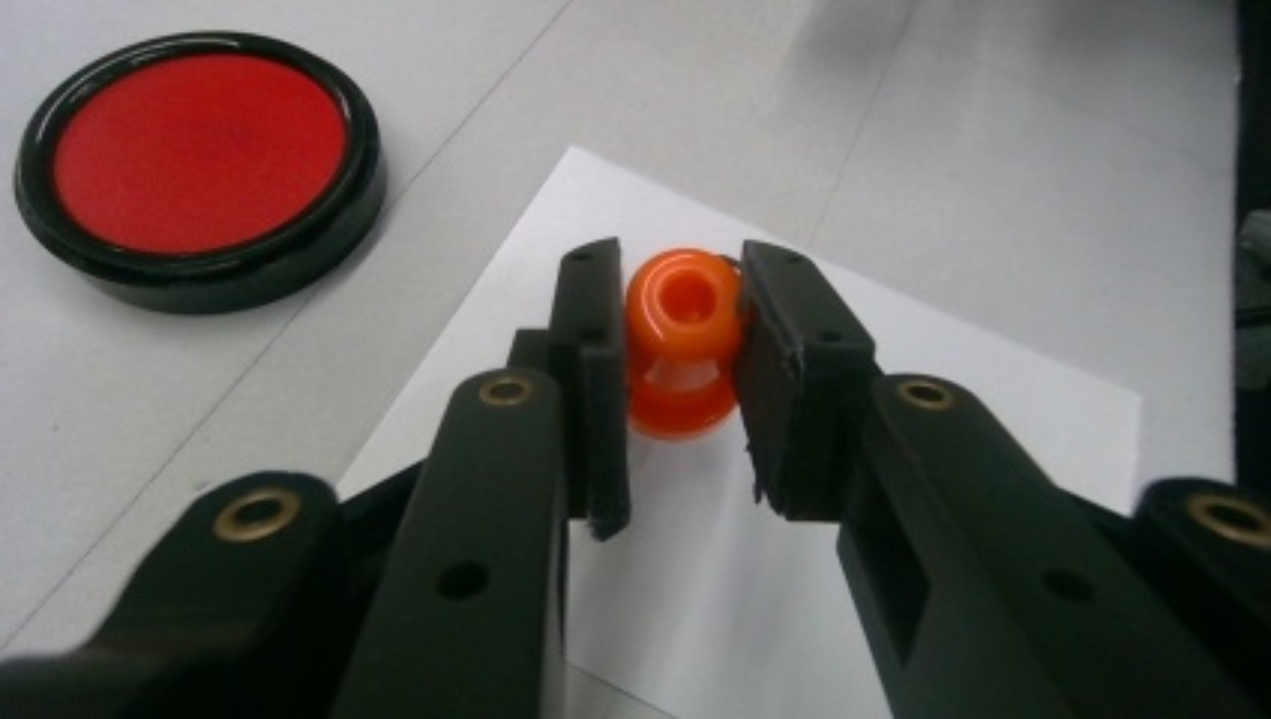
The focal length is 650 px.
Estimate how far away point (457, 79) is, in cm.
17.0
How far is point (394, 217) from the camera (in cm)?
14.9
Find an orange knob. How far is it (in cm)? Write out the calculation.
Pixel: (684, 286)
Edges: (683, 250), (683, 438)
Span in pixels = 438 - 250 = 188 px
Physical span: about 3.0 cm
Depth = focal length * physical span / span in pixels = 650 * 3.0 / 188 = 10.4 cm
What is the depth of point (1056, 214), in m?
0.178
